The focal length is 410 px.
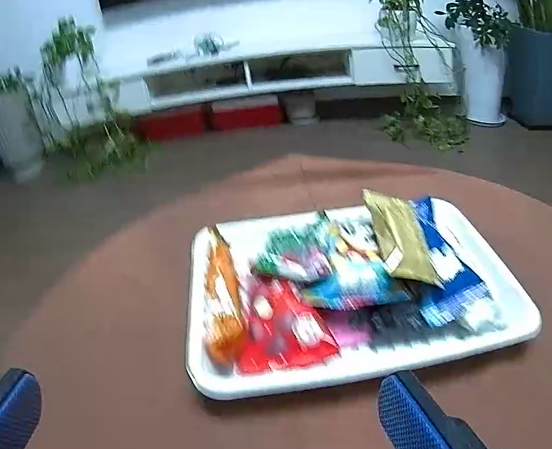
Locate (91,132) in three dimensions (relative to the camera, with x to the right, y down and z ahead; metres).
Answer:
(-0.950, -0.504, 1.988)

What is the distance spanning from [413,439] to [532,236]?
1.583 feet

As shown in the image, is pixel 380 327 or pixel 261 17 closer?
pixel 380 327

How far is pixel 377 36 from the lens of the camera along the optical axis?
1.92 meters

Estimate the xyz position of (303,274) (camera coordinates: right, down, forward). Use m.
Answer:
(0.024, 0.042, 0.352)

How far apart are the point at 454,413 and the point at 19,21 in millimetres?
2518

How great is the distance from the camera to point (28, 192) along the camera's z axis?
1.91m

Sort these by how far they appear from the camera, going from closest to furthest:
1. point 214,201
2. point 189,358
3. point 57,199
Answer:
point 189,358, point 214,201, point 57,199

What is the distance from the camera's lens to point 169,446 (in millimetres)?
276

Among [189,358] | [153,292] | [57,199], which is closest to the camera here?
[189,358]

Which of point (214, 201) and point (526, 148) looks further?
point (526, 148)

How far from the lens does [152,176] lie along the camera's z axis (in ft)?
6.02

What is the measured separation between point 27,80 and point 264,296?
2288mm

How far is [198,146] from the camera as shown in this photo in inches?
81.23

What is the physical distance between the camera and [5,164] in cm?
201.2

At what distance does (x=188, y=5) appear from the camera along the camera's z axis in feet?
6.38

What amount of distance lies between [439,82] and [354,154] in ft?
2.18

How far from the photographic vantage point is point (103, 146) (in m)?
2.00

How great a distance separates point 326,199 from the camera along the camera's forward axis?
567 mm

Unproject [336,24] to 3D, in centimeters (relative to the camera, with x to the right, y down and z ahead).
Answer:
(36.0, -107.8, 204.6)

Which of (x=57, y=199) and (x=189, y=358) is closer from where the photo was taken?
(x=189, y=358)

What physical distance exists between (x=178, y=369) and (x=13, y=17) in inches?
92.94

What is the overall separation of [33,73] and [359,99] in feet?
5.98
